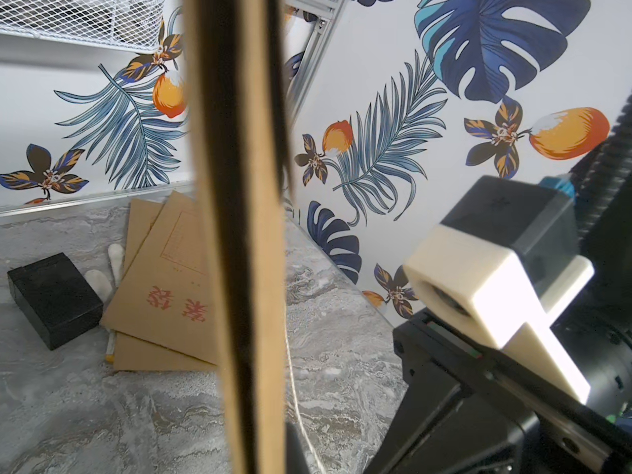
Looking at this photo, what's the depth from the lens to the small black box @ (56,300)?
426 millimetres from the camera.
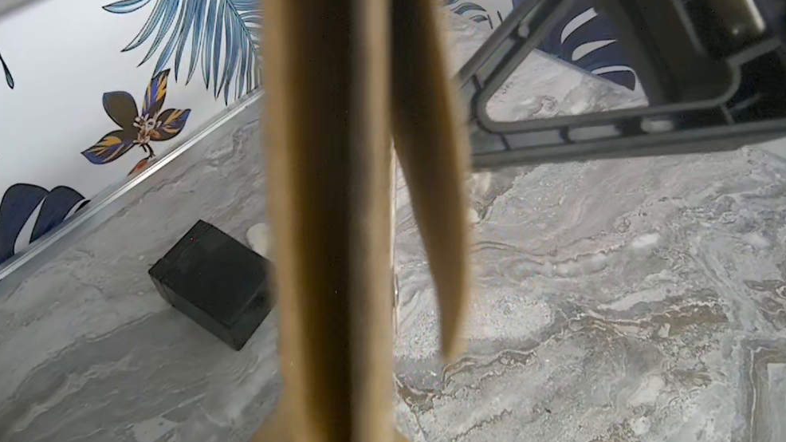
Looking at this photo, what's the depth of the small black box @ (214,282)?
487 millimetres from the camera.
